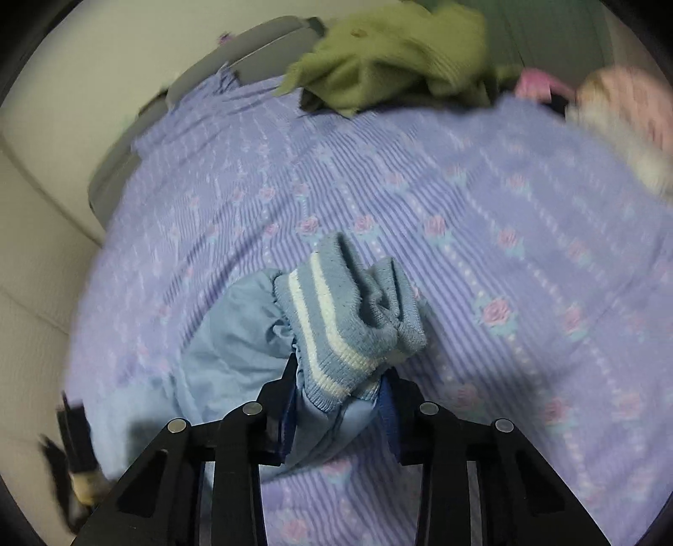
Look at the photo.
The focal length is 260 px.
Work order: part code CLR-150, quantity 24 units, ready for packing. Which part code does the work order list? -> The work order lists part code CLR-150.
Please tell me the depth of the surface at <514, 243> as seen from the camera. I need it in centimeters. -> 16.8 centimeters.
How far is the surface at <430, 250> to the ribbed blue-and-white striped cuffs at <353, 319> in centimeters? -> 13.3 centimeters.
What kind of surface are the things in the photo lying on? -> They are lying on a purple-blue striped cloth with a pink rose pattern.
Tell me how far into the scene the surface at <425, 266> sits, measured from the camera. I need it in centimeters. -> 19.0 centimeters.
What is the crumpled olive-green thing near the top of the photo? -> A bunched-up piece of fabric
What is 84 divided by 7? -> 12
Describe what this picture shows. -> A black two-fingered gripper is holding a light blue garment by its striped ribbed edge, above a patterned cloth with other fabric items at the far side.
